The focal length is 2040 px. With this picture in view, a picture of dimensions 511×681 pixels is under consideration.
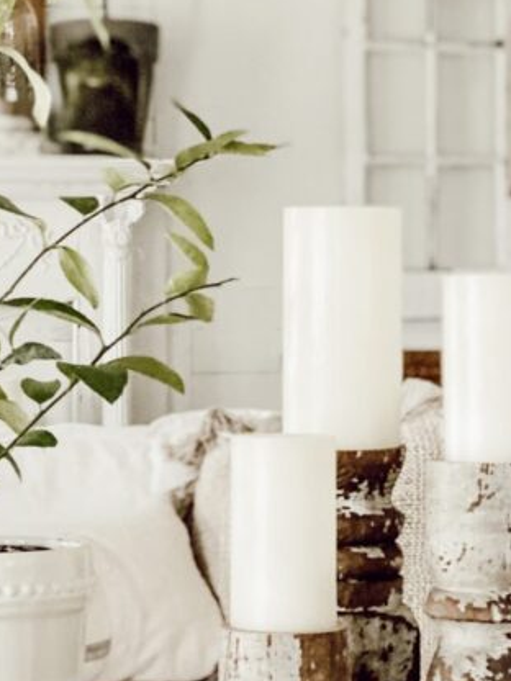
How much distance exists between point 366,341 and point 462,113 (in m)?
3.96

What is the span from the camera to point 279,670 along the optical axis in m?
1.29

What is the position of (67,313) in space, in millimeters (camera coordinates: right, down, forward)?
(-128, -19, 1390)

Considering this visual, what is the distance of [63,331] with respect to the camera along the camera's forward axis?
2650mm

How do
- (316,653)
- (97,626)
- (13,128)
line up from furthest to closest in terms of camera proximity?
(13,128)
(97,626)
(316,653)

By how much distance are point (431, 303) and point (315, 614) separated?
3945mm

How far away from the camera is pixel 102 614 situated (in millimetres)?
2498

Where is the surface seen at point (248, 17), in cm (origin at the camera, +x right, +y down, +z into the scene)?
(-2, -81, 514)

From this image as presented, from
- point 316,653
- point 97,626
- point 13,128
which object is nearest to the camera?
point 316,653

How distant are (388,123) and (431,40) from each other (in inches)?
9.5

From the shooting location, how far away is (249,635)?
1300mm

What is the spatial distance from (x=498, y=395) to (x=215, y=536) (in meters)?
1.33

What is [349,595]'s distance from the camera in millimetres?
1423

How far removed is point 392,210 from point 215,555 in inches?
51.0

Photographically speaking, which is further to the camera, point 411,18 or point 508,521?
point 411,18

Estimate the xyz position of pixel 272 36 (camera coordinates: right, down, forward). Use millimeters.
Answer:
(42, -760, 5152)

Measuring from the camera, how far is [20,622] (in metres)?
1.31

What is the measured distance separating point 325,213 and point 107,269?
121 centimetres

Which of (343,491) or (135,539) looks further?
(135,539)

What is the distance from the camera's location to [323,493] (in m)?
1.31

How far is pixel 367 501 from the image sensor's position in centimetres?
142

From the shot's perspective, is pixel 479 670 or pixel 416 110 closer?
pixel 479 670

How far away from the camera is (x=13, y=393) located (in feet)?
9.05
